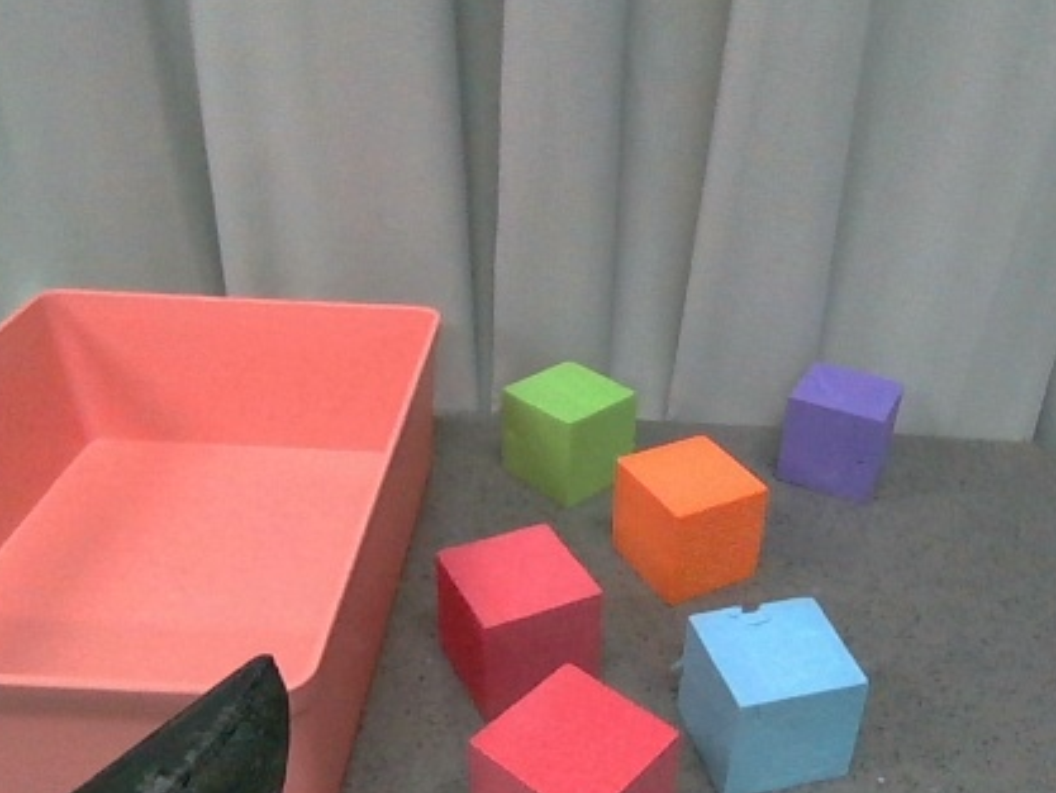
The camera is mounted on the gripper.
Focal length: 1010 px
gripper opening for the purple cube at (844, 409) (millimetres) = 64
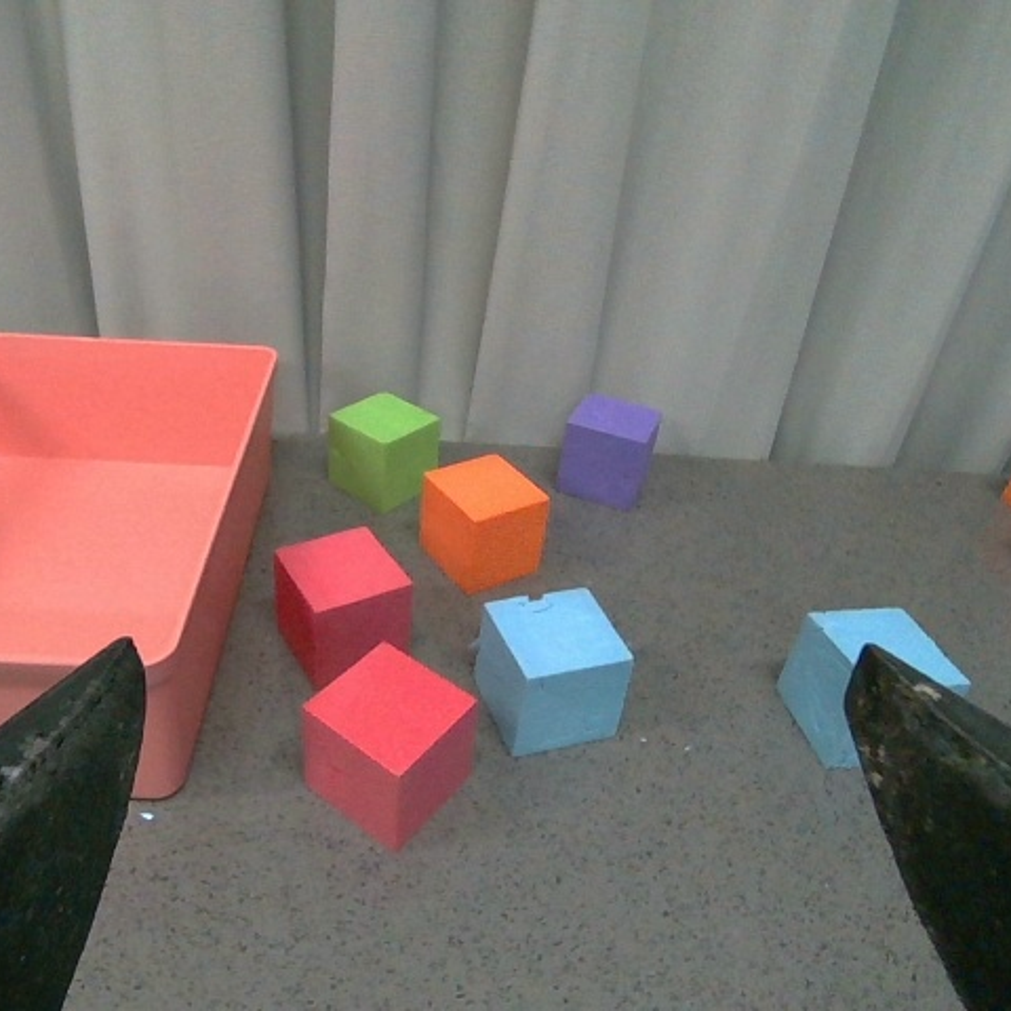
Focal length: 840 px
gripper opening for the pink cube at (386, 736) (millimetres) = 83
